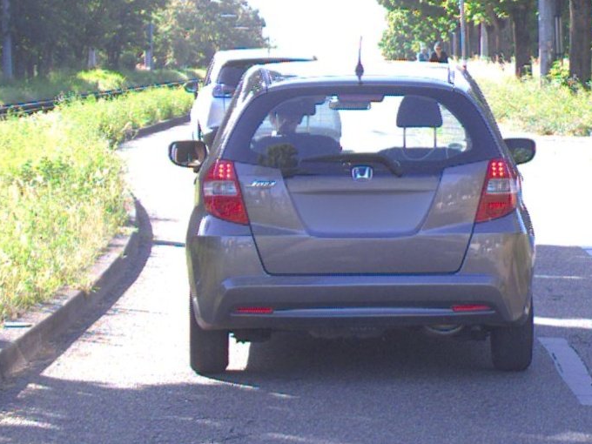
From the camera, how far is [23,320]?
1563 centimetres

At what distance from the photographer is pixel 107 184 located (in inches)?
1020

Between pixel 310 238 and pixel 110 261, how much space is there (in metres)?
6.77

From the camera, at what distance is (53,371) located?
15.0m

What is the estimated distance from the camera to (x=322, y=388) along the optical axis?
14.1 meters

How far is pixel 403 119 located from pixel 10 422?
2.22m

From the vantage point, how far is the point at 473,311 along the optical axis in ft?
43.8

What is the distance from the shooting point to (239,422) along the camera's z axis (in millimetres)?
12874

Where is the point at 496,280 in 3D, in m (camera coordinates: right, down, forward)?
(0.90, 0.26, 13.43)

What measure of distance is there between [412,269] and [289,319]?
23.3 inches

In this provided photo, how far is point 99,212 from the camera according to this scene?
22187mm

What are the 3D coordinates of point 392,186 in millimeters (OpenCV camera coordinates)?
(427, -154, 13296)

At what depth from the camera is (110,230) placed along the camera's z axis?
71.0 ft

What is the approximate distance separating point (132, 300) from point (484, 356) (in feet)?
18.4

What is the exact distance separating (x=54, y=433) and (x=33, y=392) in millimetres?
1516

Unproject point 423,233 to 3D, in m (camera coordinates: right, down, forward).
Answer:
(0.57, 0.05, 13.36)

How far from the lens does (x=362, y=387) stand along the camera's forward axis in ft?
46.4

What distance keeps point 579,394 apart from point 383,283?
3.83 ft
